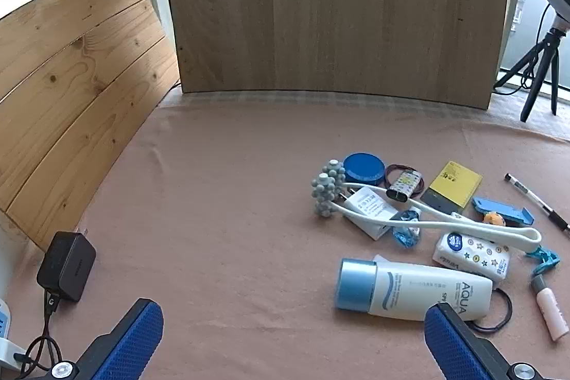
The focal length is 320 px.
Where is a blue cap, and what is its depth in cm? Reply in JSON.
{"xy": [357, 274], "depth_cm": 24.7}
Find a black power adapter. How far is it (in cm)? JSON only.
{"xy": [67, 262], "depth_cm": 25.2}
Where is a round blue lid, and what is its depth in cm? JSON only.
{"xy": [362, 167], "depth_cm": 35.8}
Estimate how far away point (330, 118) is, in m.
0.446
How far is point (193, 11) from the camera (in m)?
0.426
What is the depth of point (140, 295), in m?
0.273
